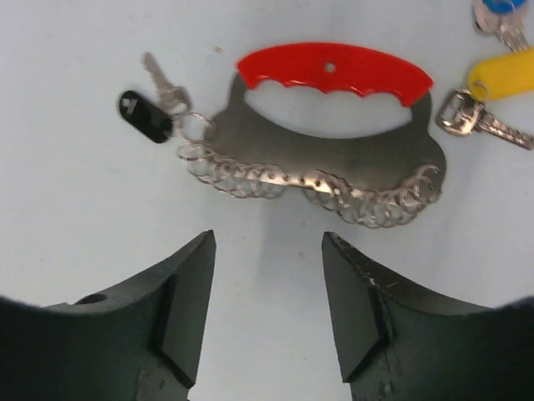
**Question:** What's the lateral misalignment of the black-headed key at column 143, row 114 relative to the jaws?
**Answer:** left: 8.7 cm

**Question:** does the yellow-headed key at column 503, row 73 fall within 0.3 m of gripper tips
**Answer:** yes

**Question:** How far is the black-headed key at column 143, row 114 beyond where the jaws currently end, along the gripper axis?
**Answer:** about 10.8 cm

